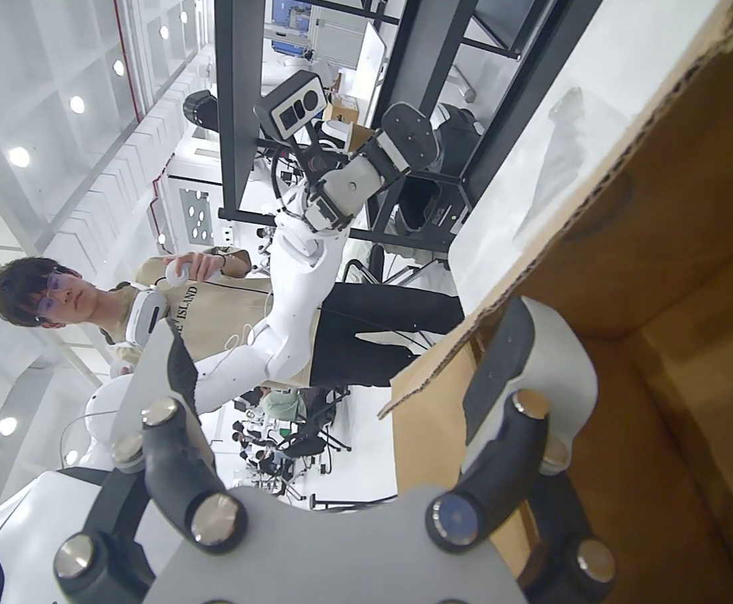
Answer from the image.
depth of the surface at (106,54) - 352.8cm.
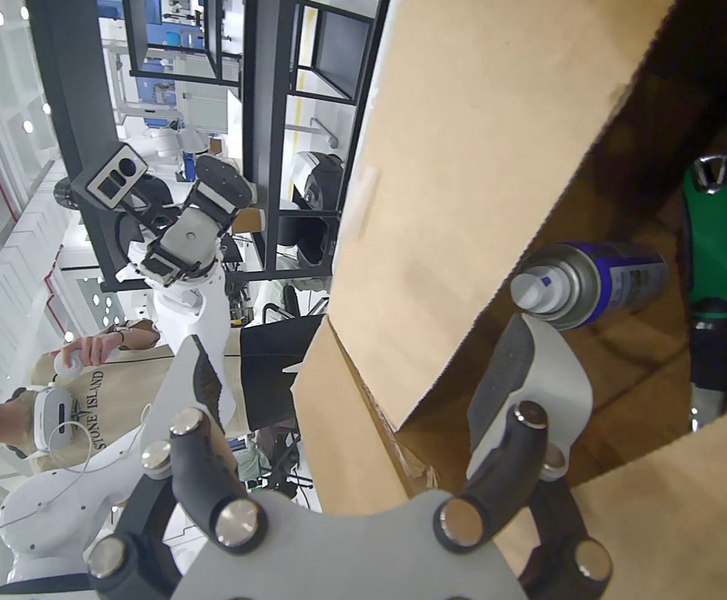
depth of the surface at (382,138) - 14.8cm.
